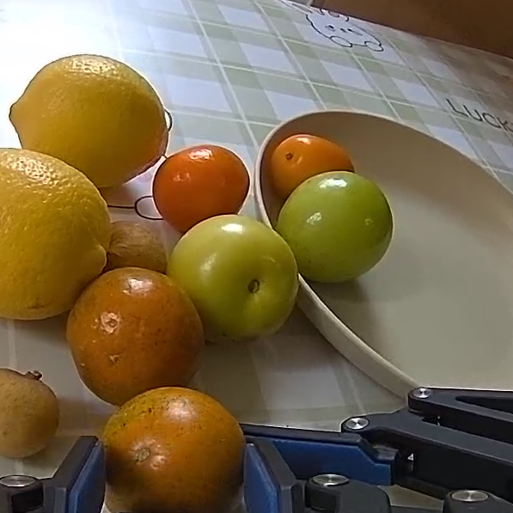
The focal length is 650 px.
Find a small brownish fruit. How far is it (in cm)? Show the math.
Pixel: (9, 409)
Opposite edges: (5, 456), (14, 370)
Apparent size = √((14 − 5)² + (456 − 370)²) = 86 px
True size ≈ 2.5 cm
Depth = focal length × true size / apparent size = 650 × 2.5 / 86 = 18.9 cm
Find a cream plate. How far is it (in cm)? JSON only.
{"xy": [473, 296], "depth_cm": 30.3}
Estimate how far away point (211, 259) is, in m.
0.213
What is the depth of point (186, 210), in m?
0.260
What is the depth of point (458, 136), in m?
0.433
